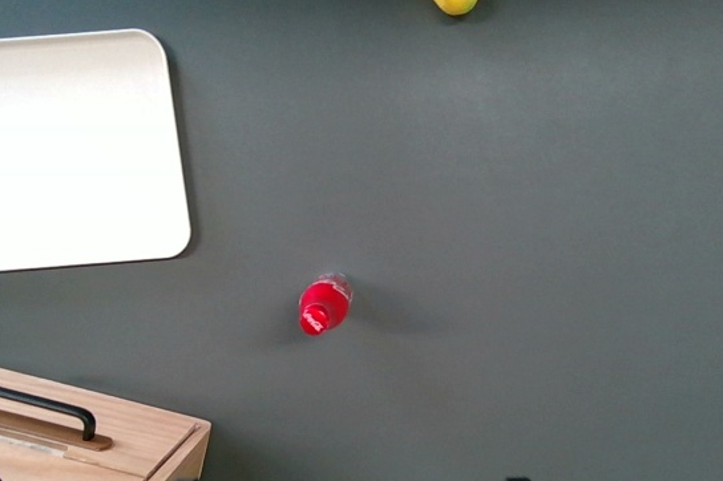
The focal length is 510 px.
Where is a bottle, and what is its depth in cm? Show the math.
Location: (324, 300)
Opposite edges: (299, 304), (348, 304)
Size in pixels = 348 − 299 = 49 px
Real size ≈ 5.3 cm
Distance = focal length × real size ÷ size in pixels = 510 × 5.3 ÷ 49 = 55.2 cm
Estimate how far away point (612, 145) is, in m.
0.623
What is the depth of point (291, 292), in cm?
64.9
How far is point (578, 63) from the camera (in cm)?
60.5
